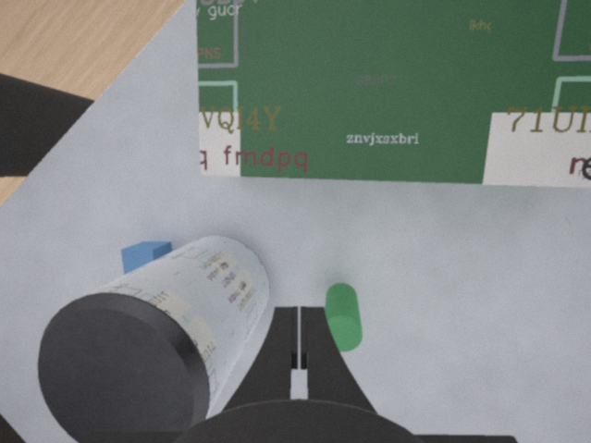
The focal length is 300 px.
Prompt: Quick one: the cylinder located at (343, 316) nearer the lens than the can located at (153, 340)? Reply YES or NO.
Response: NO.

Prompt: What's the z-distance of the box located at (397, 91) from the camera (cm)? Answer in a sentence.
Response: The distance from the camera to the box located at (397, 91) is 13.1 cm.

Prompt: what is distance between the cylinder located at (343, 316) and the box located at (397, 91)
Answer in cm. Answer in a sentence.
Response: The real-world distance between the cylinder located at (343, 316) and the box located at (397, 91) is approximately 11.4 cm.

